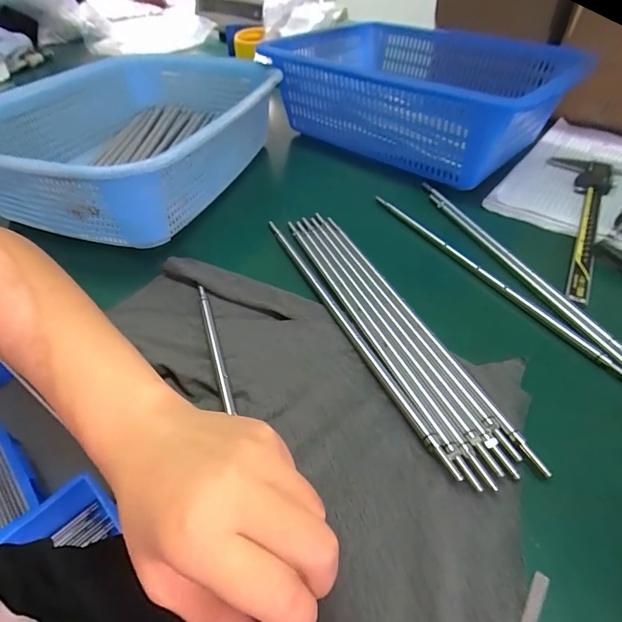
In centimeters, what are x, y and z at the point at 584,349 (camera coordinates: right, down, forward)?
(19.2, 2.7, 27.1)

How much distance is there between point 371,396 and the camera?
247 mm

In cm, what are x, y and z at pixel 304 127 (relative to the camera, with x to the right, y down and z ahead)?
(-1.0, -26.0, 54.7)

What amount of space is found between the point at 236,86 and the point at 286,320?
38.0 centimetres

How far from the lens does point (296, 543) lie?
5.70 inches

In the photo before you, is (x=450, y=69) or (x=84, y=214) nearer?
(x=84, y=214)

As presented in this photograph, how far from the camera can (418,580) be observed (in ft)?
0.583

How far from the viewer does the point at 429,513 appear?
19.7cm

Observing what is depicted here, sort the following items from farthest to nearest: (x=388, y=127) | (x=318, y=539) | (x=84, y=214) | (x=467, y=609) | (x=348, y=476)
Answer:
(x=388, y=127) > (x=84, y=214) > (x=348, y=476) > (x=467, y=609) > (x=318, y=539)

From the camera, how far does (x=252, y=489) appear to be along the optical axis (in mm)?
150

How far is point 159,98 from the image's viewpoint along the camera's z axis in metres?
0.500

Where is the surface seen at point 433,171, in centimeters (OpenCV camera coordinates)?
(14.1, -16.1, 44.5)

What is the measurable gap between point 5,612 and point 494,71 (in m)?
0.702

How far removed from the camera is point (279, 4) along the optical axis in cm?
71.4

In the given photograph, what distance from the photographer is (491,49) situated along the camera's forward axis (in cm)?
46.8

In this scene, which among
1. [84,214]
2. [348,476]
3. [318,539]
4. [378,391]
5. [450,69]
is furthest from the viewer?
[450,69]

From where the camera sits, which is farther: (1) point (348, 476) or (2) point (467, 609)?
(1) point (348, 476)

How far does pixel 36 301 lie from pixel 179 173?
15.8 centimetres

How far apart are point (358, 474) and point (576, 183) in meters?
0.421

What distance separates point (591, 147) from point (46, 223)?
0.643m

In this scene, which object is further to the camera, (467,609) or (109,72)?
(109,72)

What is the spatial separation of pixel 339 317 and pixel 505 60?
0.426m

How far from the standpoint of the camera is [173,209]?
1.131 ft
